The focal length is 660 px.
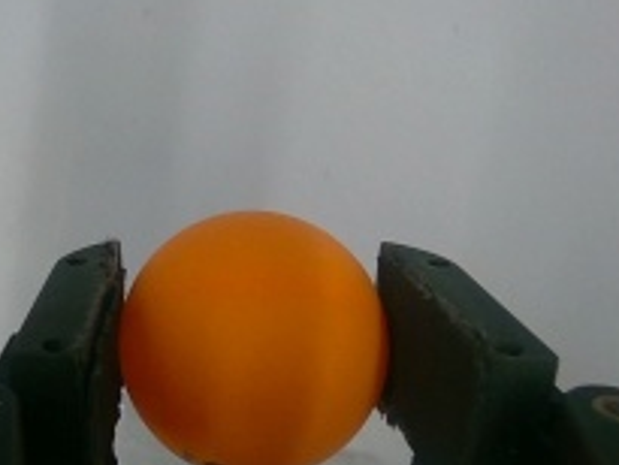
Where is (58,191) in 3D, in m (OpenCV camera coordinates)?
(-0.114, -0.019, 0.284)

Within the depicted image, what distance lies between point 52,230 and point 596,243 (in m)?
0.222

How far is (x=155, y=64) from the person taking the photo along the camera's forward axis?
0.917 ft

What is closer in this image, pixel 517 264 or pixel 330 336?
pixel 330 336

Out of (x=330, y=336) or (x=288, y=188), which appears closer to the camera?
(x=330, y=336)

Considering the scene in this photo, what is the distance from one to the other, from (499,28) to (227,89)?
10.7cm

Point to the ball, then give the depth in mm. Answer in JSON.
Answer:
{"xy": [252, 342], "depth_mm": 76}

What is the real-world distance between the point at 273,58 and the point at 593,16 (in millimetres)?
118

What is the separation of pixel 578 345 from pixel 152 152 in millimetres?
185

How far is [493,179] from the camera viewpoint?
26.8 centimetres

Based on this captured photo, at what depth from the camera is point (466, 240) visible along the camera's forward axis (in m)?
0.269

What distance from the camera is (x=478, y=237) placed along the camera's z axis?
0.268m

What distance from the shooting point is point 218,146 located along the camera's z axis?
0.278 meters

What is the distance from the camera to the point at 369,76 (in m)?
0.271

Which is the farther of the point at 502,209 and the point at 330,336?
the point at 502,209

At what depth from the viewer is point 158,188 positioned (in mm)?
280

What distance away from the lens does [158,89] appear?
28.0 cm

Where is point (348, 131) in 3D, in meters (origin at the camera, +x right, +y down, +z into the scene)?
(0.014, -0.041, 0.272)
